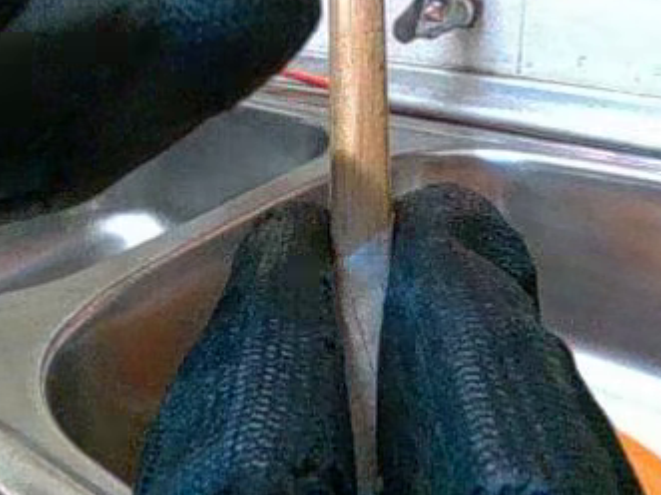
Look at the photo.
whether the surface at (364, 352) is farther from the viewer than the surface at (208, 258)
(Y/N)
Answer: N
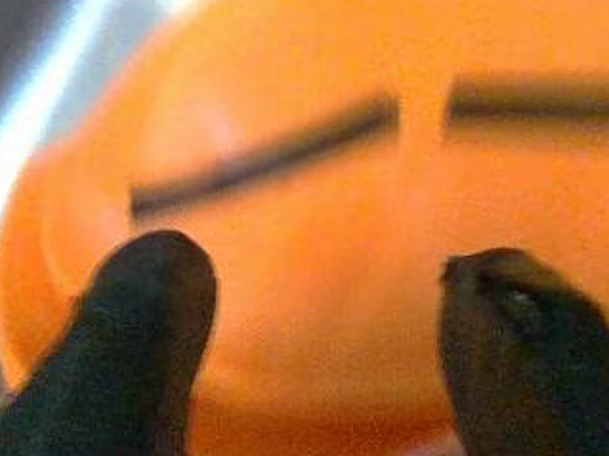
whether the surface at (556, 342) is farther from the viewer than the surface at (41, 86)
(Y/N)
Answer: N
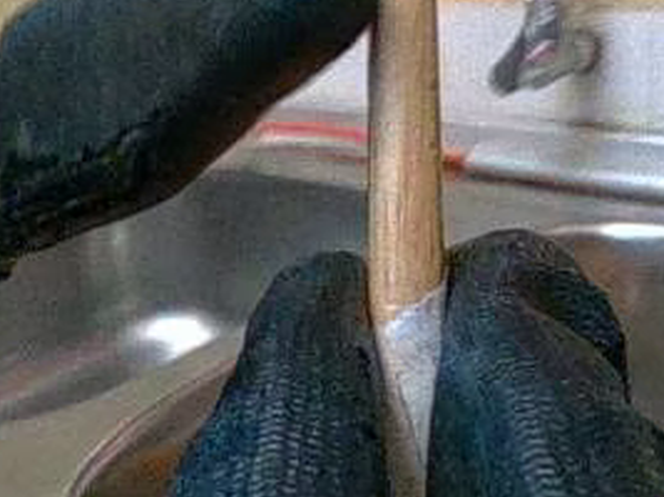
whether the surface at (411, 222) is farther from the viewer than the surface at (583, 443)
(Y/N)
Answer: Y
